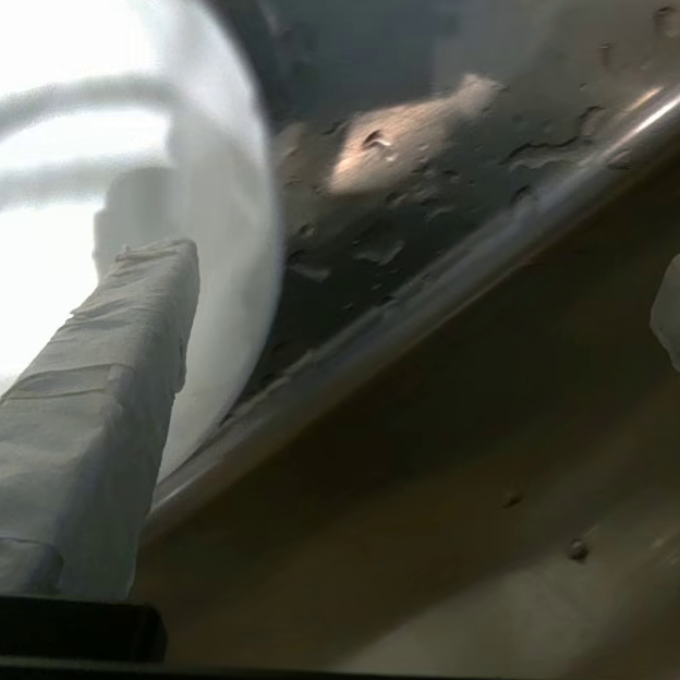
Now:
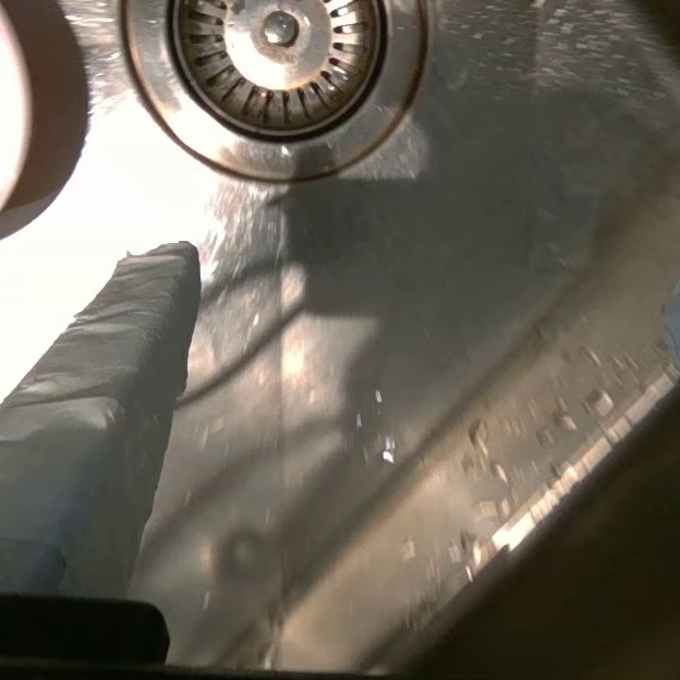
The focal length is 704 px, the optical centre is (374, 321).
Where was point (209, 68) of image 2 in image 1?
out of view
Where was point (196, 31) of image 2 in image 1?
out of view
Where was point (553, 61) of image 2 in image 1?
out of view
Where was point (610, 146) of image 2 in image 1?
out of view
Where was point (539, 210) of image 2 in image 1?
out of view
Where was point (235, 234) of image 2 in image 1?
out of view
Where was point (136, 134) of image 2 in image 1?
out of view
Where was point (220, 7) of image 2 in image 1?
out of view
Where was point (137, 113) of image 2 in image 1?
out of view
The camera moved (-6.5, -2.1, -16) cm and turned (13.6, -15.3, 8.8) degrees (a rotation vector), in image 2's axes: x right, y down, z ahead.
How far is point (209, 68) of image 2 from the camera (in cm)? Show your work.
In image 1: out of view, so can't triangulate
Estimated depth ≈ 27.5 cm
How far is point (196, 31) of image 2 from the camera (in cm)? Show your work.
In image 1: out of view, so can't triangulate
Estimated depth ≈ 27.0 cm
